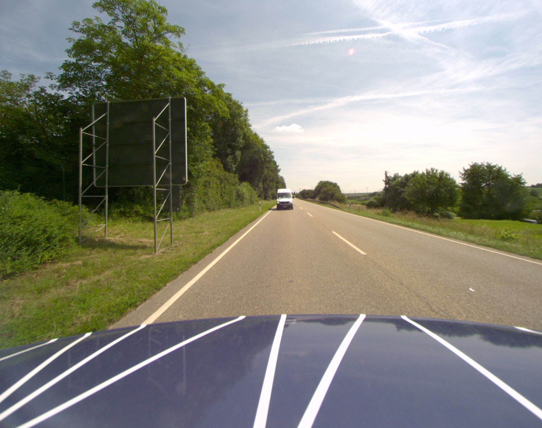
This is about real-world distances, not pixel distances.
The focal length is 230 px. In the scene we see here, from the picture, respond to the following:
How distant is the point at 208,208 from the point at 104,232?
37.2ft

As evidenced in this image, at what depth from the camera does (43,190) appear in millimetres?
11595

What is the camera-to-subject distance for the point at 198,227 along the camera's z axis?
43.6 feet

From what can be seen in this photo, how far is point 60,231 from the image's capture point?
613 cm

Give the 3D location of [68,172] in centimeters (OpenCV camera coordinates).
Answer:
(-1041, -218, 1258)

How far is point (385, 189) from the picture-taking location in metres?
52.1

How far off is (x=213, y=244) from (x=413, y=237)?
8229mm

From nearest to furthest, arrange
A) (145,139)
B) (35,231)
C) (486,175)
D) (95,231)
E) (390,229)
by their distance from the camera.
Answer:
(35,231), (145,139), (95,231), (390,229), (486,175)

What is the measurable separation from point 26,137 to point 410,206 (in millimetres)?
52760

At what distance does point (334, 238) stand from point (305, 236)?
117 centimetres

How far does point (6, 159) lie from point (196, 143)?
31.0 feet

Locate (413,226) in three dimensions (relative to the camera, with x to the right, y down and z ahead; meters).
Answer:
(8.34, 0.75, 13.20)

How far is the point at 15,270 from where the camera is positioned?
4.96 m

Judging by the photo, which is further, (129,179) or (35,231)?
(129,179)

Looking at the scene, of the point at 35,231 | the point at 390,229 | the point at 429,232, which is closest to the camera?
the point at 35,231

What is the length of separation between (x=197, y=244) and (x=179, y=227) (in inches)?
178

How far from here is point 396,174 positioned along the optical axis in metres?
51.5

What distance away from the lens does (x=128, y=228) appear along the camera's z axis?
419 inches

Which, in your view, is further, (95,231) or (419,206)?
(419,206)

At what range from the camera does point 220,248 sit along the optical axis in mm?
7947

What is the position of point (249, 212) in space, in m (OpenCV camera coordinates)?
(-2.23, -0.25, 25.00)

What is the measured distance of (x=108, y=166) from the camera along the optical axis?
27.9 ft

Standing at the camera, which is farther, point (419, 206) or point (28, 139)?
point (419, 206)
